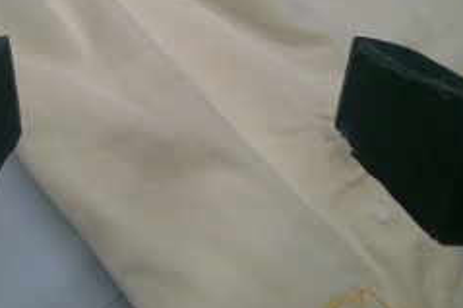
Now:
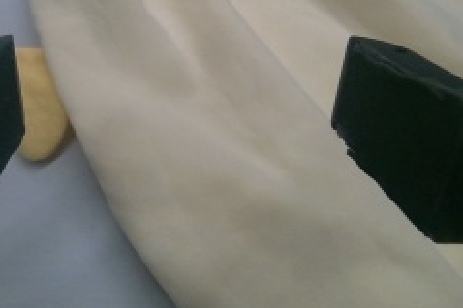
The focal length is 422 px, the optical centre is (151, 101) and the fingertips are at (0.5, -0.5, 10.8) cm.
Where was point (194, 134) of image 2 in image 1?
[76, 88]
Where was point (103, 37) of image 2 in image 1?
[8, 23]
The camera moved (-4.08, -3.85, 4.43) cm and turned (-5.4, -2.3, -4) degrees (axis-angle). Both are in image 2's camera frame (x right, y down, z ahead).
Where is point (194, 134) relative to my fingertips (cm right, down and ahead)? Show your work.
Same point in image 1: (76, 88)
Lens distortion: small
Corrected for the turn = (76, 88) rotated by (5.4, 2.3, 4) degrees = (95, 44)
Shift in x = 95 - 194 = -99 px
Pixels from centre = 95 - 151 = -56 px
Depth = (focal length * move right - pixels from centre * move ahead) / shift = (422 * (-4.08) - (-56) * 4.43) / (-99) = (-1721.76 - (-248.08)) / (-99) = -1473.68 / (-99) = 14.9 cm
Right of the camera = (x - centre x) * depth / focal length = (194 - 151) * 14.9 / 422 = 1.5 cm
Down from the camera = (y - centre y) * depth / focal length = (134 - 101) * 14.9 / 422 = 1.2 cm
From the fingertips = (right, down, depth) - fingertips = (1.5, 1.2, 14.9) - (0.5, -0.5, 10.8) = (1.0, 1.7, 4.1) cm
Between the fingers? no
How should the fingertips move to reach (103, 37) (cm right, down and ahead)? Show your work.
Same point in image 1: (8, 23)
Lens distortion: small
Corrected for the turn = (8, 23) rotated by (5.4, 2.3, 4) degrees = (31, -27)
Shift in x = 31 - 103 = -72 px
Pixels from centre = 31 - 151 = -120 px
Depth = (focal length * move right - pixels from centre * move ahead) / shift = (422 * (-4.08) - (-120) * 4.43) / (-72) = (-1721.76 - (-531.6)) / (-72) = -1190.16 / (-72) = 16.5 cm
Right of the camera = (x - centre x) * depth / focal length = (103 - 151) * 16.5 / 422 = -1.9 cm
Down from the camera = (y - centre y) * depth / focal length = (37 - 101) * 16.5 / 422 = -2.5 cm
From the fingertips = (right, down, depth) - fingertips = (-1.9, -2.5, 16.5) - (0.5, -0.5, 10.8) = (-2.4, -2.0, 5.7) cm
Between the fingers? no
